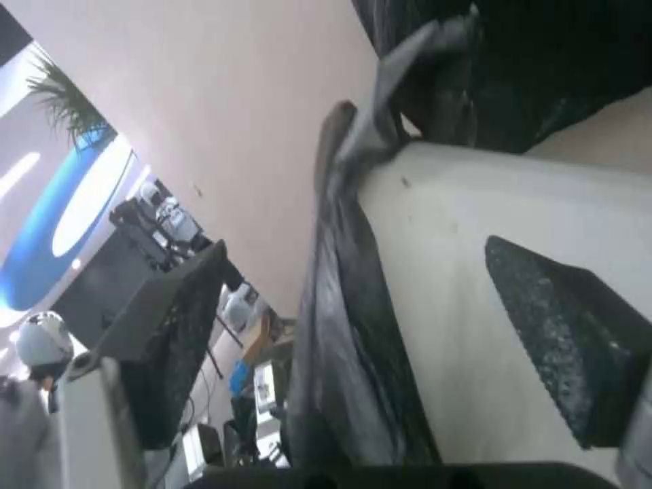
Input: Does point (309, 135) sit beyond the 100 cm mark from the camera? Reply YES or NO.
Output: NO.
